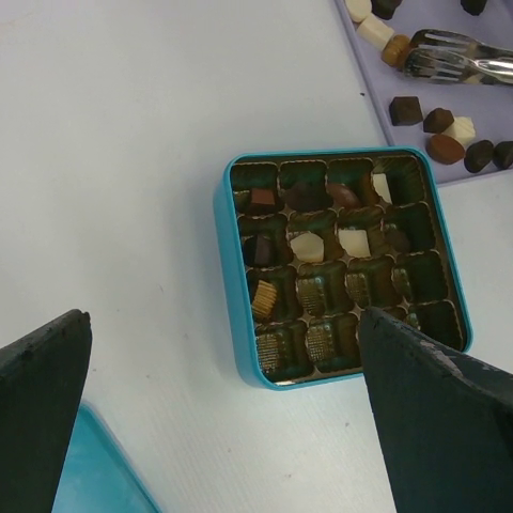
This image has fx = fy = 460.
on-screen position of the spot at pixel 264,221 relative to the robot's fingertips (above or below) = above
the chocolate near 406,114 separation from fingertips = 38.4 cm
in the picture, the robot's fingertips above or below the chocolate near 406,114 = below
